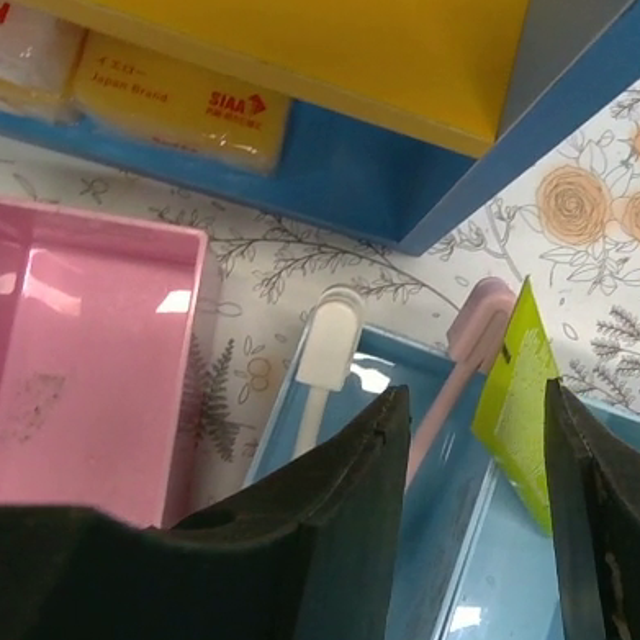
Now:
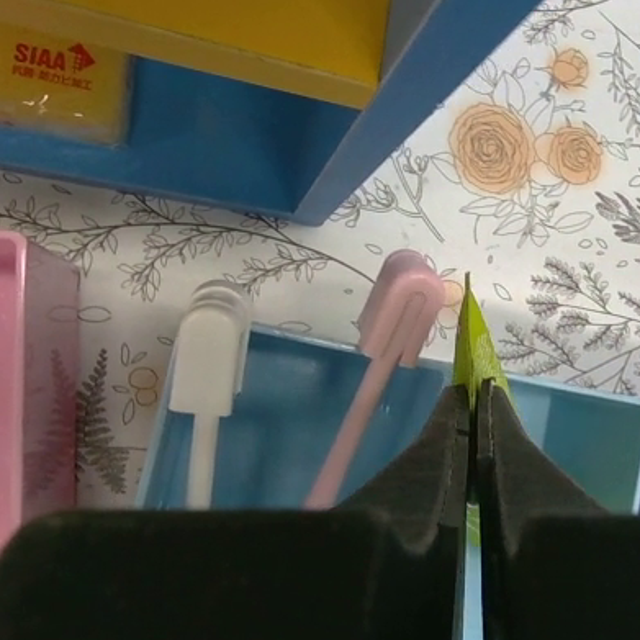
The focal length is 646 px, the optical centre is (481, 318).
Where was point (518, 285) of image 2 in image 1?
[584, 327]
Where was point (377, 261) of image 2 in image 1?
[464, 290]
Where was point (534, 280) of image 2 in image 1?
[599, 325]
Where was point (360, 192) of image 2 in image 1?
[456, 231]
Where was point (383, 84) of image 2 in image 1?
[500, 140]
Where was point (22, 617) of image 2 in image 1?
on the gripper
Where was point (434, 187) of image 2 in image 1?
[519, 234]
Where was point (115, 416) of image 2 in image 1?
[233, 396]
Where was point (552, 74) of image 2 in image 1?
[633, 146]
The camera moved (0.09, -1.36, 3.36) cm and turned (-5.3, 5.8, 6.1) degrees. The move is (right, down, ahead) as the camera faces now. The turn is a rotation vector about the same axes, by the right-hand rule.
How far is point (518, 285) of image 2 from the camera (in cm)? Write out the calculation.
Same point in image 1: (584, 327)
Lens distortion: small
Corrected for the turn = (584, 327) rotated by (5.3, -5.8, -6.1) degrees = (515, 260)
Disparity in y = 260 - 285 = -25 px
Pixels from centre = 260 - 318 = -58 px
Depth = (focal length * move down - pixels from centre * move ahead) / disparity = (646 * (-1.36) - (-58) * 3.36) / (-25) = (-878.56 - (-194.88)) / (-25) = -683.68 / (-25) = 27.3 cm
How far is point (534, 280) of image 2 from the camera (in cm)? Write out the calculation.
Same point in image 1: (599, 325)
Lens distortion: small
Corrected for the turn = (599, 325) rotated by (5.3, -5.8, -6.1) degrees = (530, 256)
Disparity in y = 256 - 280 = -24 px
Pixels from centre = 256 - 318 = -62 px
Depth = (focal length * move down - pixels from centre * move ahead) / disparity = (646 * (-1.36) - (-62) * 3.36) / (-24) = (-878.56 - (-208.32)) / (-24) = -670.24 / (-24) = 27.9 cm
